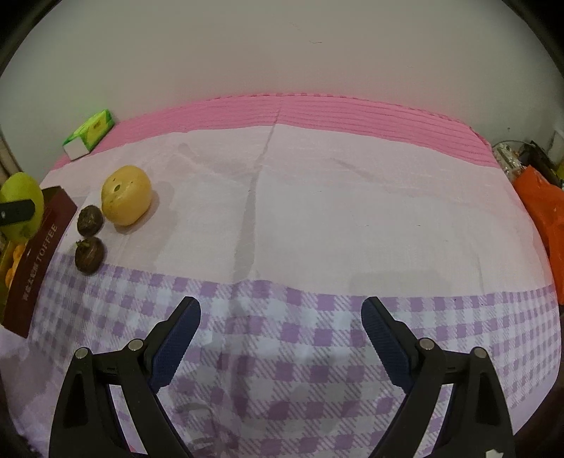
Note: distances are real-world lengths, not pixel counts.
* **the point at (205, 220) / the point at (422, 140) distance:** 354 mm
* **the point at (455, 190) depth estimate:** 218 mm
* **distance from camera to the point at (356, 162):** 240 mm
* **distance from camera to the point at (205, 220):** 197 mm
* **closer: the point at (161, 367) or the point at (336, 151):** the point at (161, 367)
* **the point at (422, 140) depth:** 281 mm
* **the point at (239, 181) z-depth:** 224 mm
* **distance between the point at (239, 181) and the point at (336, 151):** 128 mm
